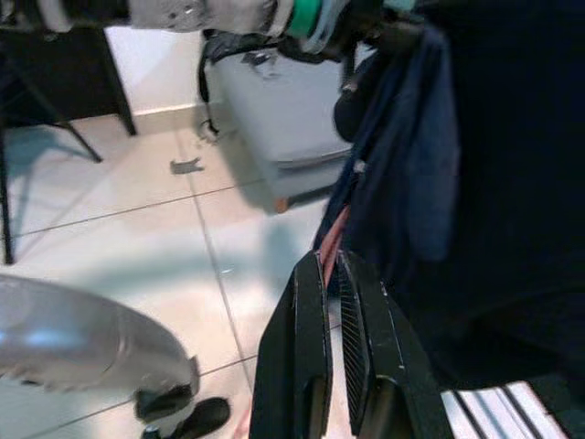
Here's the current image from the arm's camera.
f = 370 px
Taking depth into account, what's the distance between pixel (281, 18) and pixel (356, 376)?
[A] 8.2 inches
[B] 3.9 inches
[A] 8.2 inches
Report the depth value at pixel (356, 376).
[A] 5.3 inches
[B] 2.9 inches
[B] 2.9 inches
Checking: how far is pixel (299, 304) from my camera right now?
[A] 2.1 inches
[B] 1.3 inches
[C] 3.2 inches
[C] 3.2 inches
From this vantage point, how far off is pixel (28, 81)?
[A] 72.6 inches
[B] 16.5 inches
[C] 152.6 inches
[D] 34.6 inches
[D] 34.6 inches
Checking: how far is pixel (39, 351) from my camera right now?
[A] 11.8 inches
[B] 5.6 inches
[A] 11.8 inches
